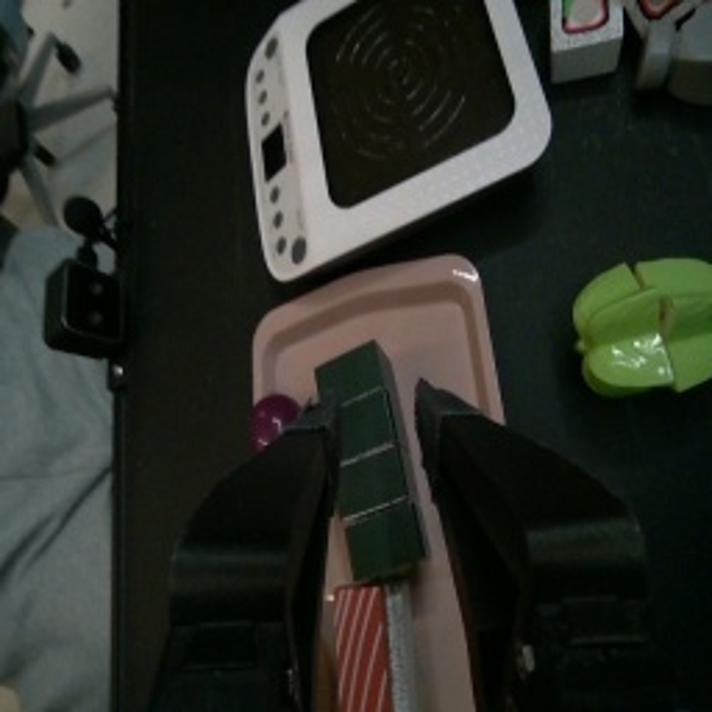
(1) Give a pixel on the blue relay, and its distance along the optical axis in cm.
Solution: I don't see the blue relay anywhere in the frame.
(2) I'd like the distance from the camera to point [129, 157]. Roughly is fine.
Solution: About 40 cm.
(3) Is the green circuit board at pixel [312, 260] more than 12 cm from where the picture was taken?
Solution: There isn't a green circuit board in this view.
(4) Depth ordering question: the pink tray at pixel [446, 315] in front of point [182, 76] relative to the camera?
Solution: Yes.
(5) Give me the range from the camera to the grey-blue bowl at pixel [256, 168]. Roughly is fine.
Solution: I can't find the grey-blue bowl in this picture.
